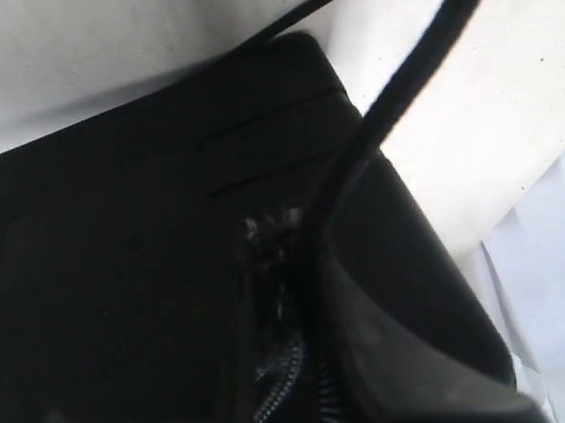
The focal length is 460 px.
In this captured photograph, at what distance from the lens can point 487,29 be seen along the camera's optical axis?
0.286 metres

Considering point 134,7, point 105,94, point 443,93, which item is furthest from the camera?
point 443,93

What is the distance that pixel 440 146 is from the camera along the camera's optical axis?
0.422 m

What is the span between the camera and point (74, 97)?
0.276 metres

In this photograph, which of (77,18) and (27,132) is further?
(27,132)

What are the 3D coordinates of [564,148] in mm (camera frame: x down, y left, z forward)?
(-64, -289, 479)

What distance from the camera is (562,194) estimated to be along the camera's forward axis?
20.29 inches

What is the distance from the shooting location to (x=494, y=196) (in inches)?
22.66

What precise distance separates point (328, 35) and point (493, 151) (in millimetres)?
263

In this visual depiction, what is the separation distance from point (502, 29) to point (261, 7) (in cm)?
15.7

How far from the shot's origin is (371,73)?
0.305m

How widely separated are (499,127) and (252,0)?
0.273 meters

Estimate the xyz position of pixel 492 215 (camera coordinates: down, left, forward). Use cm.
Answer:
(0.5, -29.1, 64.9)

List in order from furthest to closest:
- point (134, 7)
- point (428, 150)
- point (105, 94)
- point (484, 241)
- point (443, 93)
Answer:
point (484, 241) > point (428, 150) > point (443, 93) > point (105, 94) > point (134, 7)

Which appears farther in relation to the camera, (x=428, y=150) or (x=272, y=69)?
(x=428, y=150)

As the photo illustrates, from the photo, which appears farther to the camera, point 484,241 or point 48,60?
point 484,241

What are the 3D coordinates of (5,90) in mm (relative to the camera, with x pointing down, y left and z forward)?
(-69, 157, 261)

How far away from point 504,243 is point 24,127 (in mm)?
643

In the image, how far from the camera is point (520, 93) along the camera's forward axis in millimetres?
362

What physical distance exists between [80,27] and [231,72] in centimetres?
7.9

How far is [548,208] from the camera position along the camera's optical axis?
552mm

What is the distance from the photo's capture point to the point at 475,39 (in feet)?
0.959

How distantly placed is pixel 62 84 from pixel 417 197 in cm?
39.1
